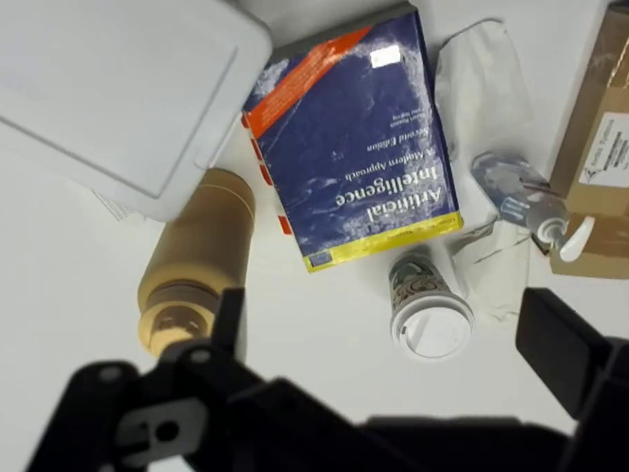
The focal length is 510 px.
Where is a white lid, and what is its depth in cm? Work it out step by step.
Location: (433, 321)
Edge pixels: (391, 326), (473, 326)
Span in pixels = 473 - 391 = 82 px
Physical span ~ 8.8 cm
Depth = focal length * physical span / span in pixels = 510 * 8.8 / 82 = 54.7 cm
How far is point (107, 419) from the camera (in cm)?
9.4
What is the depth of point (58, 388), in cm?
77.0
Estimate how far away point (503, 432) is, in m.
0.093
